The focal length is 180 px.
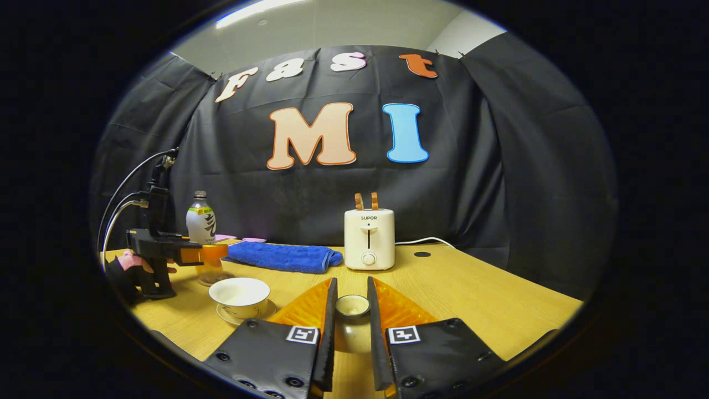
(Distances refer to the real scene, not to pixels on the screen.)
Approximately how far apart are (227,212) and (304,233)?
1.431 feet

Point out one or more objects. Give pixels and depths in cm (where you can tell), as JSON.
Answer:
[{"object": "wooden table", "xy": [476, 299], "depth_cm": 20.9}, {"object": "blue cloth", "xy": [282, 257], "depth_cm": 45.4}, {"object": "bottle", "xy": [200, 221]}, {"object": "white toaster", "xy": [368, 238], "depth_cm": 41.7}, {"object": "teacup lid", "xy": [352, 308], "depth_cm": 10.8}, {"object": "white teacup", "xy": [239, 293], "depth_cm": 17.1}]

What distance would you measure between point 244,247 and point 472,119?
3.427 ft

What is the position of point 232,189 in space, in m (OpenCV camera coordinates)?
(-0.606, -0.083, 0.730)

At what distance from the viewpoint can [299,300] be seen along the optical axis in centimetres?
10.1

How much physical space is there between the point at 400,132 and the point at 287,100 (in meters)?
0.587

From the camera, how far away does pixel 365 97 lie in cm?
68.1

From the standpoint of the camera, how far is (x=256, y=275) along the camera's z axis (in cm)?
36.4

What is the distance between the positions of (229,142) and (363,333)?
1.038 meters

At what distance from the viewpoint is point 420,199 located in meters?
0.635

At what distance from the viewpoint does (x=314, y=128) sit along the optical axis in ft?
2.287

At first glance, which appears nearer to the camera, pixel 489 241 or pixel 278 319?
pixel 278 319

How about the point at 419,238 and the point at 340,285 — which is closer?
the point at 340,285

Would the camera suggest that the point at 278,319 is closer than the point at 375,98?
Yes

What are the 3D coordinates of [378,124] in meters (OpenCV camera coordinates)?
(0.094, -0.377, 0.671)

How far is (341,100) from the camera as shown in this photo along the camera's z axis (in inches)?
27.17

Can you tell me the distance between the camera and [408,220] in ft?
2.161

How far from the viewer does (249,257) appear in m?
0.430
